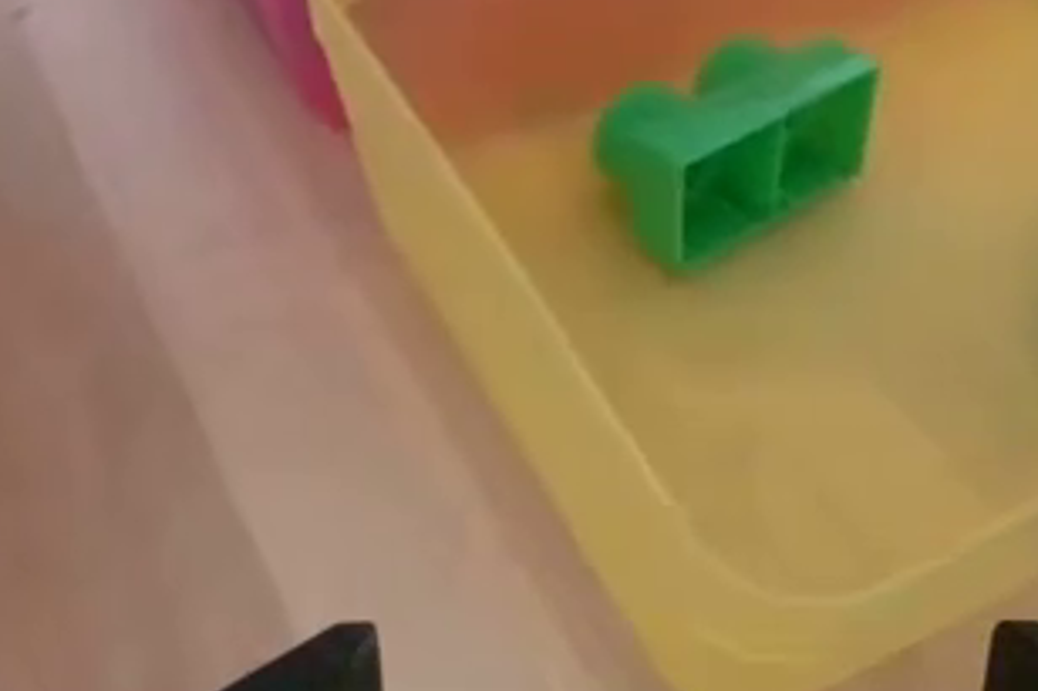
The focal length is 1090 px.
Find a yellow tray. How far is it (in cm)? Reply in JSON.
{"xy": [823, 436], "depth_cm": 24.0}
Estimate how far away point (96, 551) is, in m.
0.219
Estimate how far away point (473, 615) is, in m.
0.214
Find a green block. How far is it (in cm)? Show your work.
Location: (719, 156)
Endpoints: (623, 205), (869, 58)
Size in pixels = sqrt((869 - 623)**2 + (205 - 58)**2) = 287 px
True size ~ 6.8 cm
Distance = focal length * true size / size in pixels = 1090 * 6.8 / 287 = 25.8 cm
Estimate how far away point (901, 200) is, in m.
0.282
